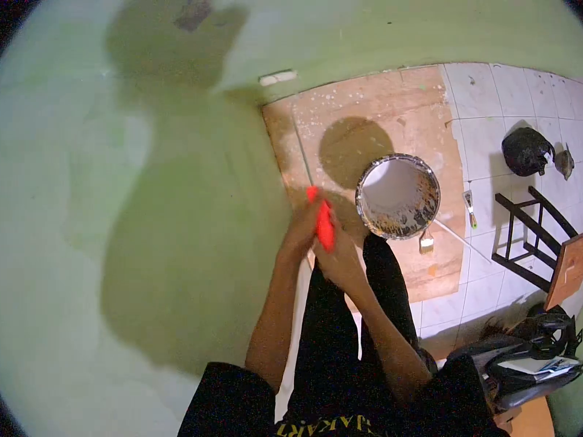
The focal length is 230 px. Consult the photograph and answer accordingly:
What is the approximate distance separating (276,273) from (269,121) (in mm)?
817

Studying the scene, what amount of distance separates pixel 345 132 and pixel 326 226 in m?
0.673

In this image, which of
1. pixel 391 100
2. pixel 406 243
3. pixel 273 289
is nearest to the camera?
pixel 273 289

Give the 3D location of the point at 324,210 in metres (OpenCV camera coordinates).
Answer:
(0.058, -0.015, 0.400)

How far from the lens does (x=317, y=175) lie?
1035 mm

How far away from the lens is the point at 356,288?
0.319m

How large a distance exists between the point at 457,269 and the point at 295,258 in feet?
3.619

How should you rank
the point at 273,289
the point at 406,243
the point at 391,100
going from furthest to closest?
the point at 406,243
the point at 391,100
the point at 273,289

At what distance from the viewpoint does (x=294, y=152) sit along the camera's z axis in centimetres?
101.5

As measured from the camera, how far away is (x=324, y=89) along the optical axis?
87.0cm

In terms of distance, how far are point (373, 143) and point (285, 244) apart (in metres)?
0.733

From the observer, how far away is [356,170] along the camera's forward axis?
96.5 centimetres

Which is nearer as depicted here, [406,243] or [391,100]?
[391,100]

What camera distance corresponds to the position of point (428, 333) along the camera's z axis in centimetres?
113.0

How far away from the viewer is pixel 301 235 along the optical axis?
382mm

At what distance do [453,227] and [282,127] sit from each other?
967mm

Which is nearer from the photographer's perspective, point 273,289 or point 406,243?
point 273,289

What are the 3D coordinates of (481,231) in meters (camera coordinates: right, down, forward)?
(0.994, 0.056, 0.867)

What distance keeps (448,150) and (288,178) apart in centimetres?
76.8

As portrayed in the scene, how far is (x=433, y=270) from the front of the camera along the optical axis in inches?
39.96

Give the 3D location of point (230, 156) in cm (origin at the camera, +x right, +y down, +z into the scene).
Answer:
(-19.6, -19.6, 68.2)

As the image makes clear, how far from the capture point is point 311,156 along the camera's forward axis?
997mm
